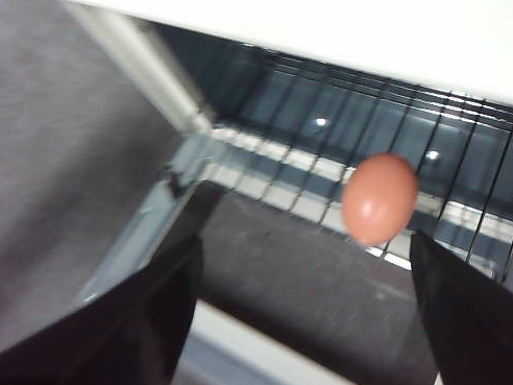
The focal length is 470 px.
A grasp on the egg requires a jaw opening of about 4.4 cm.
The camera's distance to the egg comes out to 28.2 cm.
